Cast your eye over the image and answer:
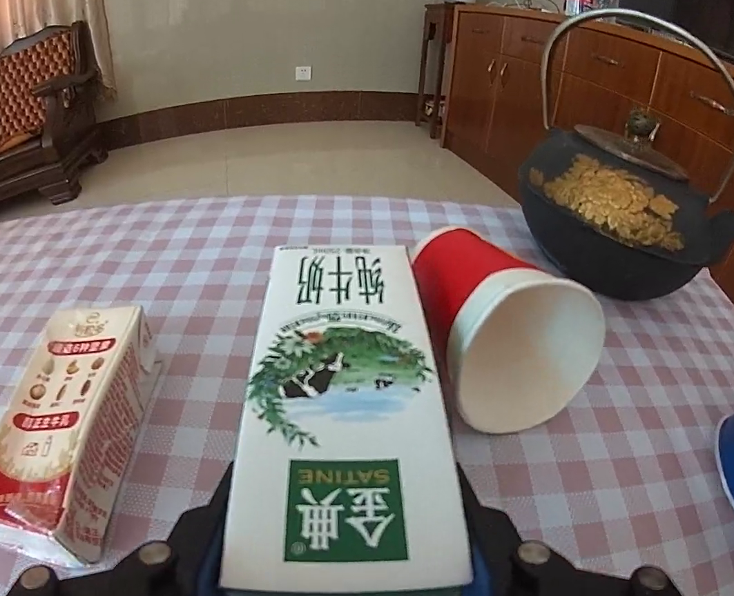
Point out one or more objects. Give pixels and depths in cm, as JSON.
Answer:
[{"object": "teapot", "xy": [616, 226], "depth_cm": 20.6}, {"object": "counter", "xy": [515, 113], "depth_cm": 144.3}]

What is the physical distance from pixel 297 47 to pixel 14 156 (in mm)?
1519

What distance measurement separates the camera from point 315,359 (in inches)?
4.52

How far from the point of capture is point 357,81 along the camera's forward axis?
2225 mm

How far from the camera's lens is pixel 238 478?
0.09 meters

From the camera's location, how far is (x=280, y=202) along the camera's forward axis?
0.33 metres

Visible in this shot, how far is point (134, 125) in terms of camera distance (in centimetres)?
198.3

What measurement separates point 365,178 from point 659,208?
1.51 meters

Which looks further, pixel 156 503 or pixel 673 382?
pixel 673 382

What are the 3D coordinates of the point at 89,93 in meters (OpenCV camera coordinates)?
(-1.417, -1.162, 1.697)

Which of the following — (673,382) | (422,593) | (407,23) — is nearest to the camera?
(422,593)

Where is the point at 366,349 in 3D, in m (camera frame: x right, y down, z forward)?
(0.000, 0.015, 0.119)

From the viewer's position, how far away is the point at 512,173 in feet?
5.07

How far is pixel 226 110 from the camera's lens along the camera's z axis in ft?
6.94

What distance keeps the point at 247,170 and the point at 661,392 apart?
1730 mm

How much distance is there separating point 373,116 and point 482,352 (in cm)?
252.2

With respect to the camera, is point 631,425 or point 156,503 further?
point 631,425

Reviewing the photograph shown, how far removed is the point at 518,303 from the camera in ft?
0.42
